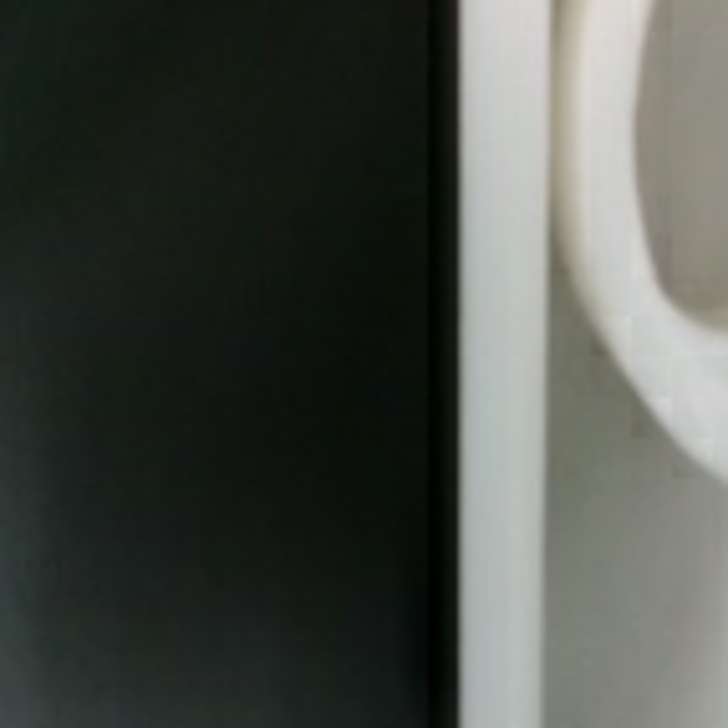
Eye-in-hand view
Query: distance camera the surface at (22, 28)
[a] 10.4 cm [b] 5.8 cm
Result: [a]
Query: For this image, is the surface at (73, 440) less than 5.7 cm away from the camera?
[a] No [b] Yes
Result: [a]
Query: Tell me how far into the scene the surface at (58, 532) sits, measured from the camera.
[a] 17.3 cm [b] 10.9 cm [c] 4.3 cm [d] 6.8 cm
Result: [b]
Query: Check whether the distance from the camera to the surface at (262, 94) exceeds 5 cm.
[a] Yes [b] No
Result: [a]
Query: Is the surface at (333, 22) in excess of 16 cm from the lens?
[a] No [b] Yes
Result: [a]
Query: Guess how far the surface at (292, 404) is from the lens.
[a] 10.4 cm [b] 15.0 cm
Result: [a]
